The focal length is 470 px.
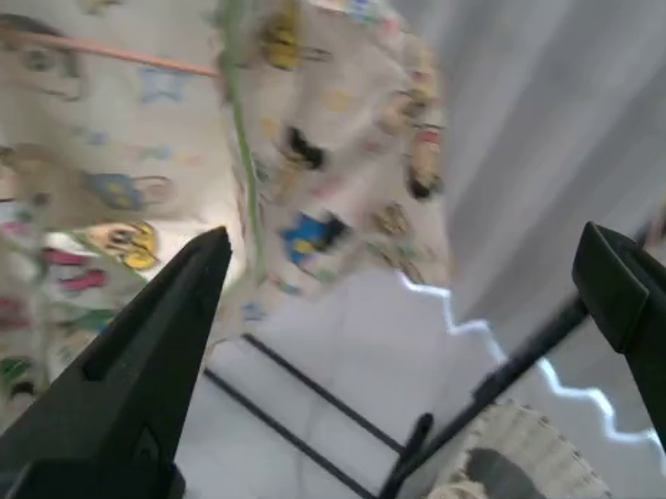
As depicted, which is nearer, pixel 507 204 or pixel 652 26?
pixel 652 26

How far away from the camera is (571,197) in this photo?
107.4cm

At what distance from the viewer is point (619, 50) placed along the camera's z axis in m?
0.86

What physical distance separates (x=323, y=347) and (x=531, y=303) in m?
0.60

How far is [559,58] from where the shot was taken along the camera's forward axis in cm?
93.5

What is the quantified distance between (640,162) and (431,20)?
1.837 ft

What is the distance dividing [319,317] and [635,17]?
1014 millimetres

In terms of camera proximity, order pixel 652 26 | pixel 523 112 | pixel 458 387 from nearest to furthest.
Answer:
pixel 652 26, pixel 523 112, pixel 458 387

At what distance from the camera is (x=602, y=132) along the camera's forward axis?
960 millimetres

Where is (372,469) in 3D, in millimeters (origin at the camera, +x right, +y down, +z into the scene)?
(94, 523, 1102)

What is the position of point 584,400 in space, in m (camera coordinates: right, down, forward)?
(0.772, 0.465, 1.372)

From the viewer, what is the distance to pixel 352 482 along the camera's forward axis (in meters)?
1.07

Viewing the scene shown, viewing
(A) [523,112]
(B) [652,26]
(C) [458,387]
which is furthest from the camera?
(C) [458,387]

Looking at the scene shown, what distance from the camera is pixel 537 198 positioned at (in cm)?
112.7

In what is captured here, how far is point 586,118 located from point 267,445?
1018 millimetres

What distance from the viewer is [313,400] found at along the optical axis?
3.876ft

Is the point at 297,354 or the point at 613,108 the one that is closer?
the point at 613,108

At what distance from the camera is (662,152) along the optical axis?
91.2cm

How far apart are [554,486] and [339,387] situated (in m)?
0.56

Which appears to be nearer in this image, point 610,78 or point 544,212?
point 610,78

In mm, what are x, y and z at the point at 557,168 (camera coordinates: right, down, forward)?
(526, -191, 1057)

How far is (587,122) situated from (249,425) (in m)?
1.02

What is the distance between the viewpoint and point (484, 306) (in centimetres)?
139.2
